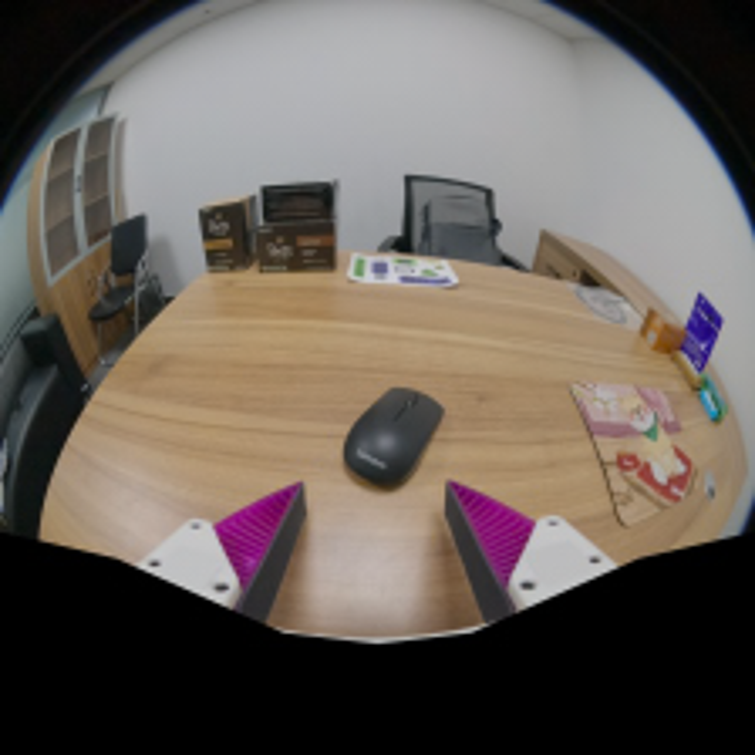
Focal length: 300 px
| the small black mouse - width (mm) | 60 |
